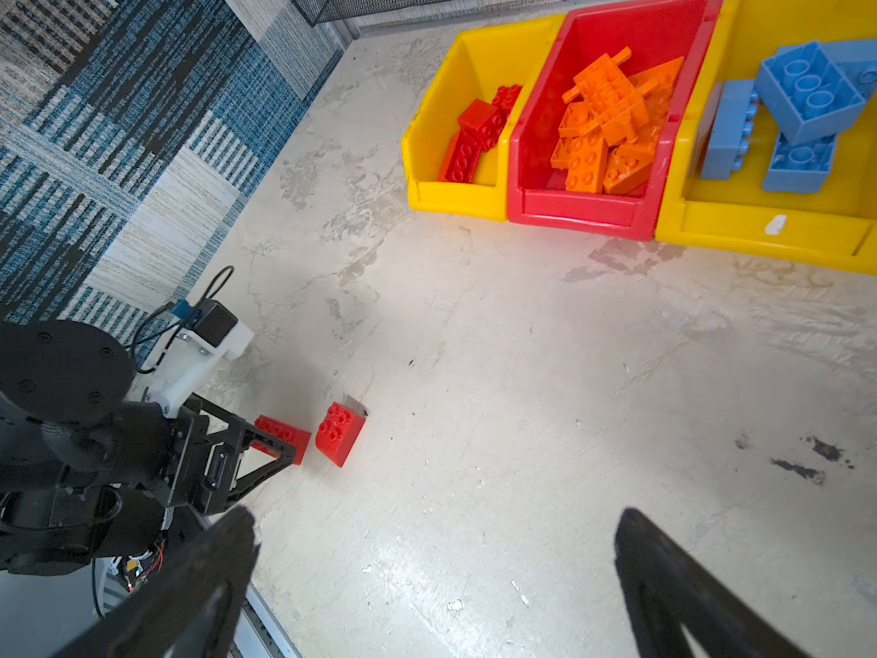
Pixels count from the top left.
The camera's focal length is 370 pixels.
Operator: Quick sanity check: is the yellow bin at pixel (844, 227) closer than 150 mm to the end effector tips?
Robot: No
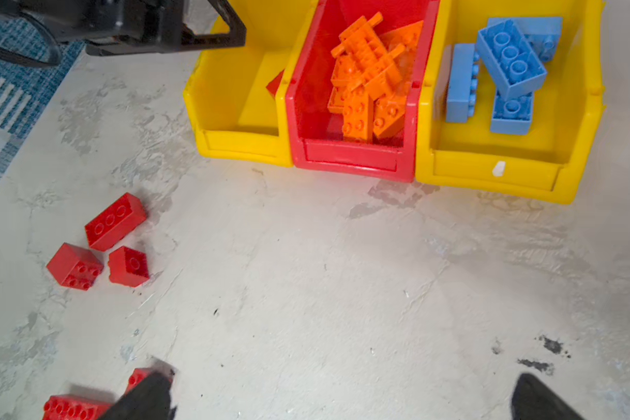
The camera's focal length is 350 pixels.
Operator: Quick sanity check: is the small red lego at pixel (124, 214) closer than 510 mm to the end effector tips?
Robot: Yes
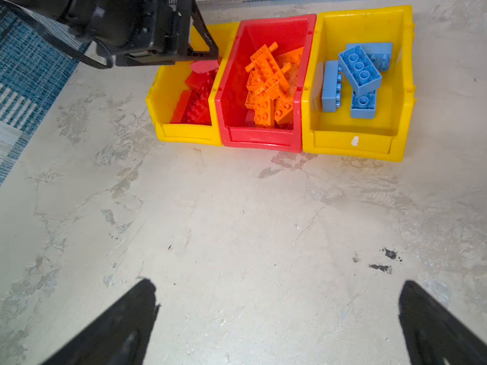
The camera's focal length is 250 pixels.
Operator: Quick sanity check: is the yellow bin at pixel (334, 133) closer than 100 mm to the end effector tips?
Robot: No
